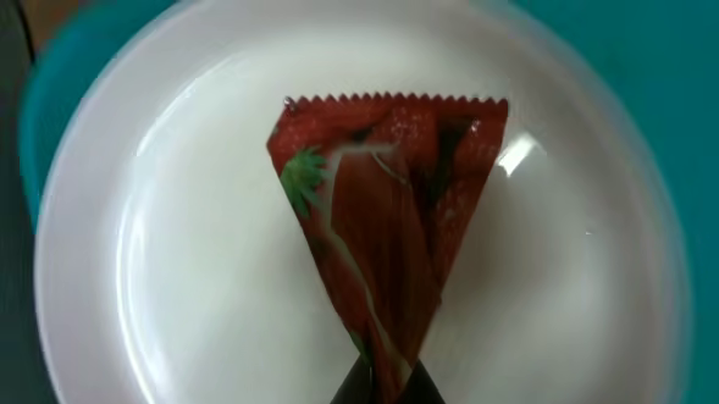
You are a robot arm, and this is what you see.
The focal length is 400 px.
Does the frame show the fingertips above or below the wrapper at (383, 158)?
below

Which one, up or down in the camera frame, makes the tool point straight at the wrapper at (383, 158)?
up

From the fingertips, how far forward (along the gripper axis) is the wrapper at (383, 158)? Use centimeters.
3.3

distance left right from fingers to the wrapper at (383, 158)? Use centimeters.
left by 0.1

